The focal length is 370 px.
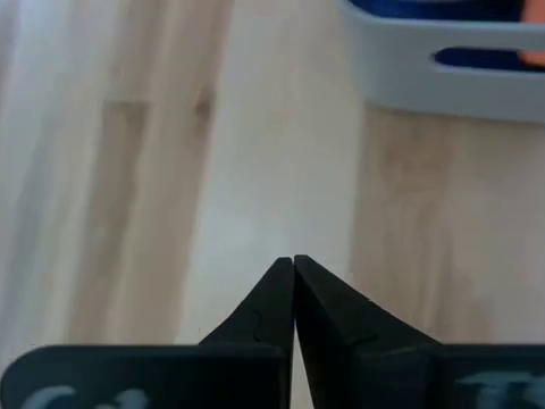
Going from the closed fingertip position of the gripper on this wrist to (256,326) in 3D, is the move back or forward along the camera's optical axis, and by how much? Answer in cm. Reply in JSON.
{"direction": "back", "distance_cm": 4.6}

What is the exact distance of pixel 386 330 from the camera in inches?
2.49

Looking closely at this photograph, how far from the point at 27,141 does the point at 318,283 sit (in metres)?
0.255

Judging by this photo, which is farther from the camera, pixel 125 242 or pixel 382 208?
pixel 125 242

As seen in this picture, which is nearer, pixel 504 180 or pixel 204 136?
pixel 504 180

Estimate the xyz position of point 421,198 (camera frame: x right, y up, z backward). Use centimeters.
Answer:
(7.4, 0.3, -18.7)

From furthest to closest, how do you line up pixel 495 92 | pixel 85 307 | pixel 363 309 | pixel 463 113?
pixel 85 307, pixel 463 113, pixel 495 92, pixel 363 309

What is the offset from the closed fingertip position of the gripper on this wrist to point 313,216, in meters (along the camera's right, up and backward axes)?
(0.017, 0.014, -0.087)

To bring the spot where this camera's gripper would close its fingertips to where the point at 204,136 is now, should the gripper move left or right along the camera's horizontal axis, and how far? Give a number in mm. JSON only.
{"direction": "left", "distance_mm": 46}

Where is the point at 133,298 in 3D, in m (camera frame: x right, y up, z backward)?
(-0.082, -0.055, -0.211)

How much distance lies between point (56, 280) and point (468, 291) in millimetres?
234

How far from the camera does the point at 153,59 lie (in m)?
0.239

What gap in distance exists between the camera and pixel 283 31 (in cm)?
22.2

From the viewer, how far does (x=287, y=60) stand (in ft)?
0.713

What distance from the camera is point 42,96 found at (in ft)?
0.836

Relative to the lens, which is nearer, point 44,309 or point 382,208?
point 382,208

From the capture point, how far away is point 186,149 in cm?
22.1

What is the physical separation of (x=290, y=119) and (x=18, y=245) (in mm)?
196

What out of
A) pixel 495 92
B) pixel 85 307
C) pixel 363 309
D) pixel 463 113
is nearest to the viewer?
pixel 363 309

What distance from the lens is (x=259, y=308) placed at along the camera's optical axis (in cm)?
7.0

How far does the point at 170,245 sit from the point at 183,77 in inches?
4.18

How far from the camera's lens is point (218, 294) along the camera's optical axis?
0.200m

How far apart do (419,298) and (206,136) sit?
14.6 centimetres

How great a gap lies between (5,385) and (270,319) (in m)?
0.041

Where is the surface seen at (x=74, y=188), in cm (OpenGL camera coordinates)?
(-13.0, 1.1, -23.4)

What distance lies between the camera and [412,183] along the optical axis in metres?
0.189

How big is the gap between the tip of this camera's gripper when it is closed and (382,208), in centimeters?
9.7
